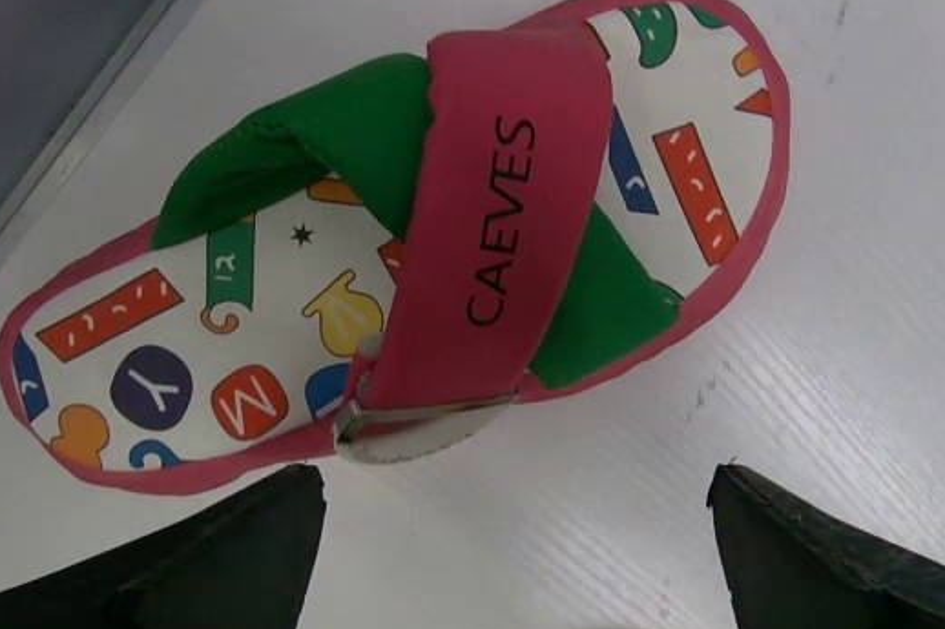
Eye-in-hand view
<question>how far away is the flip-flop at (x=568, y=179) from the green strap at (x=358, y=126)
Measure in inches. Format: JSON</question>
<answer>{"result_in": 2}</answer>
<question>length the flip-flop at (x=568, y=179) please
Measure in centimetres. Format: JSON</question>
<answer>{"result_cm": 25}</answer>
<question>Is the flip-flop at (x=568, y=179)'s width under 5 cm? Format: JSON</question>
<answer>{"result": false}</answer>
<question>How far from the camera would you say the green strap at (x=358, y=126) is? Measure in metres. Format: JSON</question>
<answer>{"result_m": 0.15}</answer>
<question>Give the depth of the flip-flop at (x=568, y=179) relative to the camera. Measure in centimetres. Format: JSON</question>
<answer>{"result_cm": 16}</answer>
